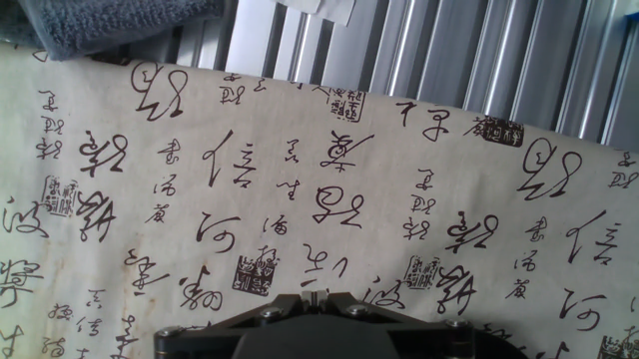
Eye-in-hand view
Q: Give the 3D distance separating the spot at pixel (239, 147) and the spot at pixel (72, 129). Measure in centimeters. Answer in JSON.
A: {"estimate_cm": 13.6}
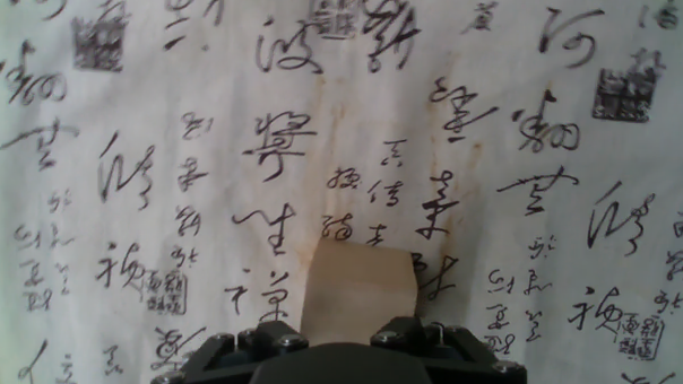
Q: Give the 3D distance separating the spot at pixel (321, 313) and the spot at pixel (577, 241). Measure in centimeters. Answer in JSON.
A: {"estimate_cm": 16.4}
